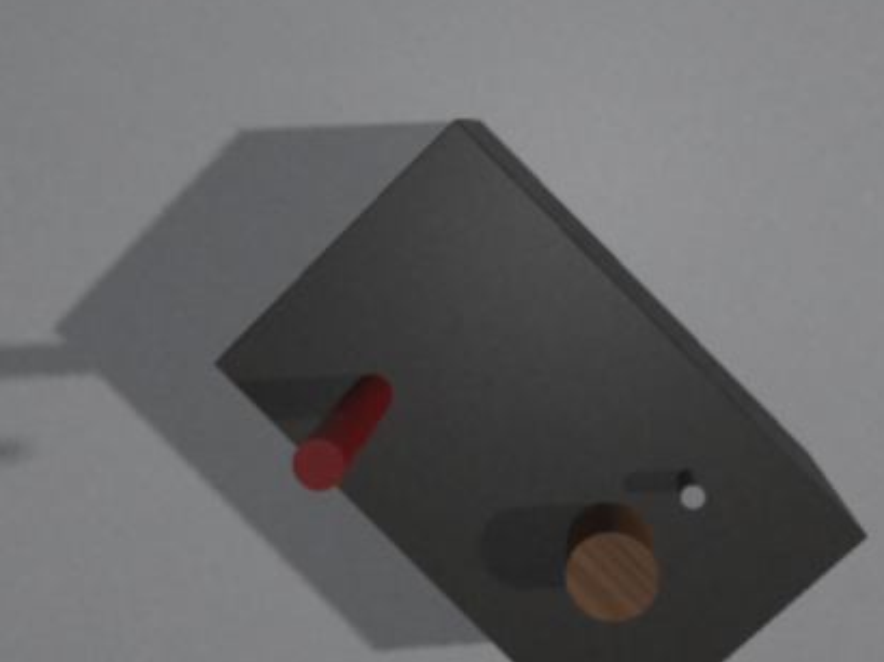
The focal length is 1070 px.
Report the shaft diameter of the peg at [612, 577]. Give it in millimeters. 18 mm
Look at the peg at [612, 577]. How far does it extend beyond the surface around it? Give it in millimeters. 17 mm
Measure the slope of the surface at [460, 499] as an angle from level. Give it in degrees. 0 deg
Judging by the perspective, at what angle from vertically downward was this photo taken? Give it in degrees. 13 deg
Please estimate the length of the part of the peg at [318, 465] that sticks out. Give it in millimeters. 48 mm
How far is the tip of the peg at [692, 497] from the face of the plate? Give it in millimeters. 10 mm
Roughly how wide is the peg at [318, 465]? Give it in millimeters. 9 mm
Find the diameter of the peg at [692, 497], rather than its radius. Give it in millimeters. 5 mm
